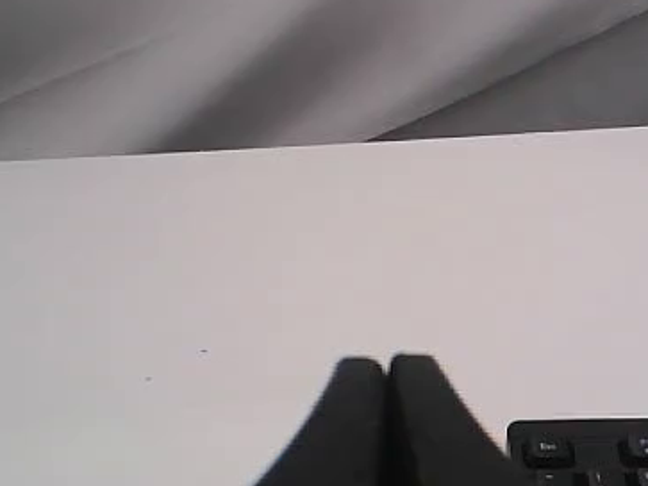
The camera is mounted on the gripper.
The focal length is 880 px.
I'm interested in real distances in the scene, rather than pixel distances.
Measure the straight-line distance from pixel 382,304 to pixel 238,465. 129 millimeters
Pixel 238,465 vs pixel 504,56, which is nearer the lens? pixel 238,465
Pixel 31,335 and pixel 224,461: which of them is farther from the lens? pixel 31,335
